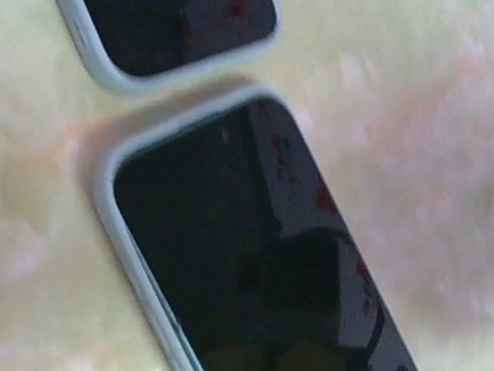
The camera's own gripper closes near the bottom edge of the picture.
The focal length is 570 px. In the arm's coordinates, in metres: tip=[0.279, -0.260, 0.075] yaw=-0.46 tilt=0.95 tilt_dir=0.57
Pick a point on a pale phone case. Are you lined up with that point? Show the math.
Pale phone case: at (110, 77)
Going straight down, the gripper lands at: (71, 357)
Error right in the image ≈ 0.002 m
Error up in the image ≈ 0.073 m
Image right, in the arm's axes = (cos(yaw), sin(yaw)) = (cos(-0.46), sin(-0.46)) = (0.896, -0.444)
Image up, in the arm's axes = (-sin(yaw), cos(yaw)) = (0.444, 0.896)
Move = error right × image right + error up × image up = 0.002 × (0.896, -0.444) + 0.073 × (0.444, 0.896) = (0.034, 0.065) m
New position = tip + move = (0.279, -0.260) + (0.034, 0.065) = (0.313, -0.195) m
Distance to move = √(0.034² + 0.065²) = 0.073 m
Lined up (within 0.02 m)? 0.073 ≥ 0.02, so no
